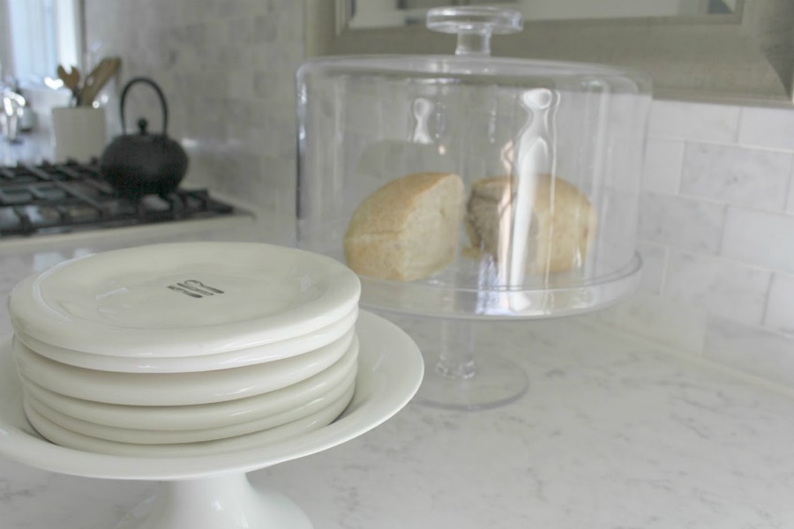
[request] Say which is nearer to the lens: the white plate at pixel x=183, y=298 or the wooden utensil at pixel x=98, y=79.
[1] the wooden utensil [2] the white plate
[reply] 2
[request] Say which is nearer to the lens: the stack of white plates or the clear glass cake stand at pixel x=505, y=180.
[1] the stack of white plates [2] the clear glass cake stand
[reply] 1
[request] Work out how far the wooden utensil at pixel x=98, y=79 is from the bread roll at pixel x=547, y=222.
[1] 6.361 m [2] 3.172 m [3] 0.788 m [4] 1.581 m
[reply] 4
[request] the bread roll at pixel x=547, y=222 how wide
[1] 0.305 m [2] 0.185 m [3] 0.112 m
[reply] 3
